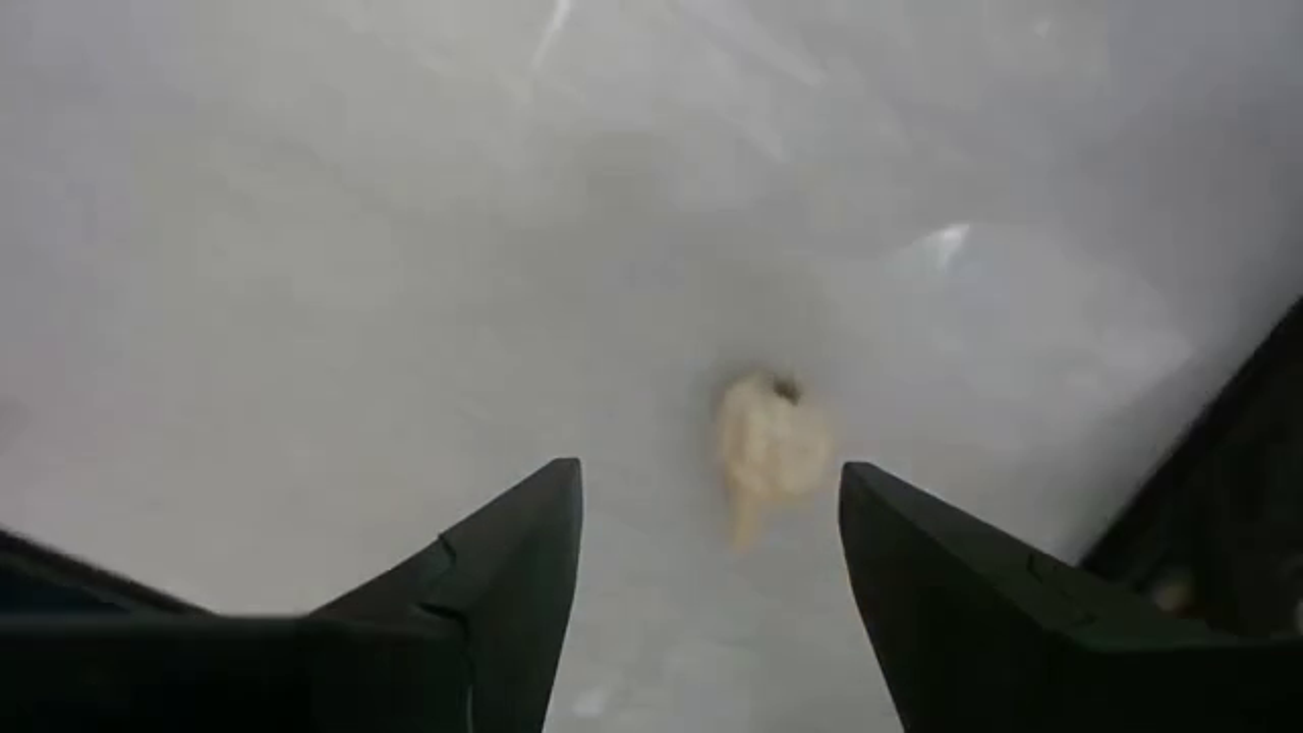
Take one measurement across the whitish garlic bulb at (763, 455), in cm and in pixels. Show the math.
True size ≈ 3.5 cm
Edges: (718, 464), (832, 442)
Apparent size = sqrt((832 - 718)^2 + (464 - 442)^2) = 116 px
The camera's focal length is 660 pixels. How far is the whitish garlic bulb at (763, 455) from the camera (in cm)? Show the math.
Depth = focal length * true size / apparent size = 660 * 3.5 / 116 = 19.9 cm
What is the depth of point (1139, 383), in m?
0.233
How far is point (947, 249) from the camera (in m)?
0.216
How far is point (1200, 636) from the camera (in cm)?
5.6
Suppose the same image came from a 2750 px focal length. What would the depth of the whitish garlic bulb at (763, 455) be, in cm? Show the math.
Depth = focal length * true size / apparent size = 2750 * 3.5 / 116 = 83.0 cm
